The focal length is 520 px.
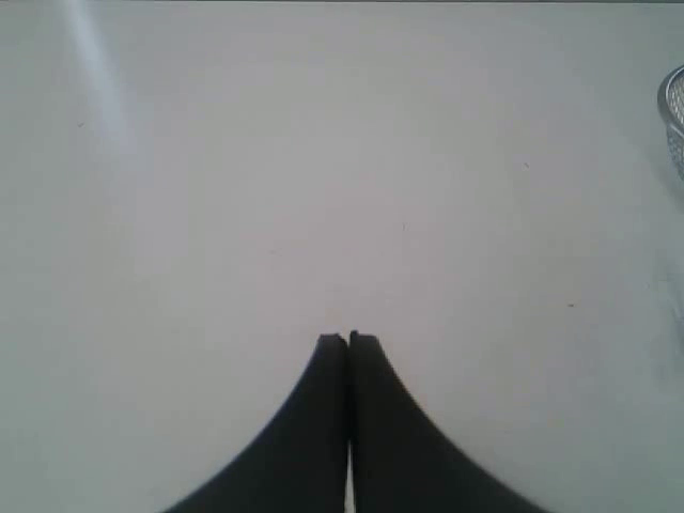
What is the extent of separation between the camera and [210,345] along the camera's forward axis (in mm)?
276

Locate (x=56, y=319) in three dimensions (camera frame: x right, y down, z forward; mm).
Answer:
(-154, 47, 288)

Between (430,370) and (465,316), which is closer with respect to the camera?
(430,370)

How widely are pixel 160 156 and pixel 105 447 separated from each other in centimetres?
23.6

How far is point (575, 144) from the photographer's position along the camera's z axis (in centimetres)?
41.9

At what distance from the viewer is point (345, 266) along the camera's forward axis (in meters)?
0.319

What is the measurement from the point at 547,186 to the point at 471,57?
8.86 inches

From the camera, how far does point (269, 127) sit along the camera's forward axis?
0.445 m

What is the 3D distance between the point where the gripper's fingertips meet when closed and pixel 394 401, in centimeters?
3.4

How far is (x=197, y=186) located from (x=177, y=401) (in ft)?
0.572

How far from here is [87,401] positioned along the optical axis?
25.1 centimetres

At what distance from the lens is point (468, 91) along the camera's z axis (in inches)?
19.39

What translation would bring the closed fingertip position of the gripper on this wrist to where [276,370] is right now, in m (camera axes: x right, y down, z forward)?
(-0.034, 0.037, 0.145)

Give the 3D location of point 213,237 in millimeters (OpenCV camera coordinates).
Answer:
(-82, 3, 338)

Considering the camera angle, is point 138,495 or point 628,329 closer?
point 138,495

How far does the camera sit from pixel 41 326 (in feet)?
0.933

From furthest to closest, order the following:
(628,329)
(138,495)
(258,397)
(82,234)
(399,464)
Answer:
1. (82,234)
2. (628,329)
3. (258,397)
4. (138,495)
5. (399,464)

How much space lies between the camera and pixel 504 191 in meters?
0.374

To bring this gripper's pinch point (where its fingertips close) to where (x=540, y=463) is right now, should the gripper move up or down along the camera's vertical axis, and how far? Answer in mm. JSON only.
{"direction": "down", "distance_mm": 68}

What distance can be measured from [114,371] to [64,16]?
0.557m

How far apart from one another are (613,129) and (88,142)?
426mm

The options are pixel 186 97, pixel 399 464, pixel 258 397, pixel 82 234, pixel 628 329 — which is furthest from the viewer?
pixel 186 97

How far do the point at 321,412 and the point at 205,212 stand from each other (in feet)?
0.957

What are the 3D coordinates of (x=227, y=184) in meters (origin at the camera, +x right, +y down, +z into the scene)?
(-0.082, -0.035, 0.383)

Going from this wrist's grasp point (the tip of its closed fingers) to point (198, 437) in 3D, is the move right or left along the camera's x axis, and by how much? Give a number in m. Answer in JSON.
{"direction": "left", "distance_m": 0.066}

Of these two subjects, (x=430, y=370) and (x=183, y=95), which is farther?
(x=183, y=95)

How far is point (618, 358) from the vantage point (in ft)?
0.887
